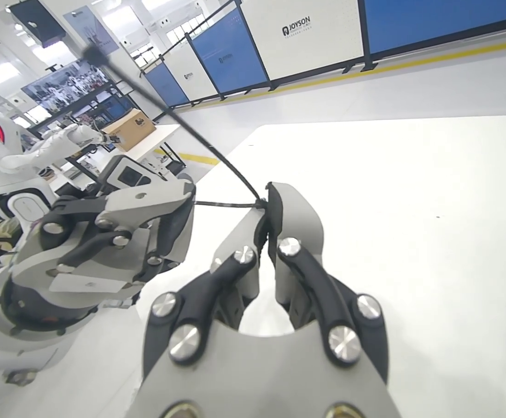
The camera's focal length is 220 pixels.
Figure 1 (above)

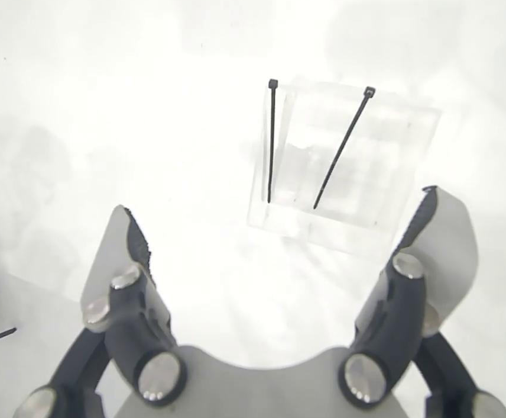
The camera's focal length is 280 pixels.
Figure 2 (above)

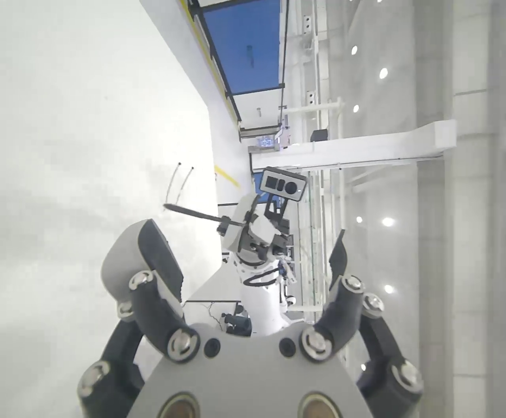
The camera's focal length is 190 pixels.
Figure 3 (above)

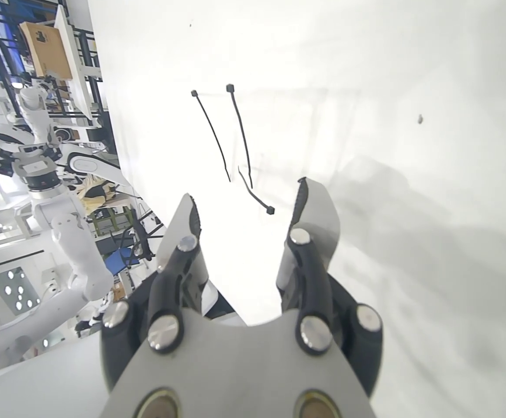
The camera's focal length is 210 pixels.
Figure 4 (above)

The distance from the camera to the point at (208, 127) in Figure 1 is 2.9 m.
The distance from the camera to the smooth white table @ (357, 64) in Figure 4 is 0.1 m.
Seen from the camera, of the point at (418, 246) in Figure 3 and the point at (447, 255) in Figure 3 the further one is the point at (418, 246) in Figure 3.
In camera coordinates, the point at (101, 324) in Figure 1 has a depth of 1.4 m.
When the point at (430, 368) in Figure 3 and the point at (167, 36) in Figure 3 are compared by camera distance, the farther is the point at (430, 368) in Figure 3.
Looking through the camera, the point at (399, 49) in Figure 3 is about 2.6 m away.
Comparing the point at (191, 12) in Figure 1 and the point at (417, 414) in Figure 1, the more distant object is the point at (191, 12) in Figure 1.
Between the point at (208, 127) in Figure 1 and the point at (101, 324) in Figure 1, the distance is 2.4 m.
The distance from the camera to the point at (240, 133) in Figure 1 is 2.3 m.
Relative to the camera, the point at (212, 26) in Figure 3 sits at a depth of 1.6 m.
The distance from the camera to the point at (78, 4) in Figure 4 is 2.3 m.
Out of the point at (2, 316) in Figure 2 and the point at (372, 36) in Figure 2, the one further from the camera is the point at (2, 316) in Figure 2.
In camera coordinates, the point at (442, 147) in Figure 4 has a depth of 0.1 m.
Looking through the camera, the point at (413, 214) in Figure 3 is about 2.8 m away.
